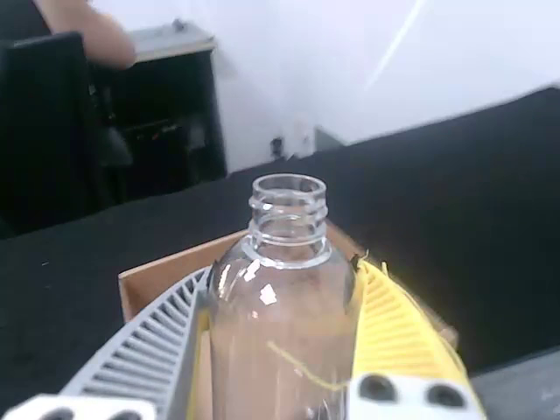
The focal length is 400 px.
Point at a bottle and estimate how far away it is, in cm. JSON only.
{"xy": [284, 312], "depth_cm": 10.3}
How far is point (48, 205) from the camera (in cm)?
66.7
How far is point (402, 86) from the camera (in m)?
1.01
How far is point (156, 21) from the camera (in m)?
1.54
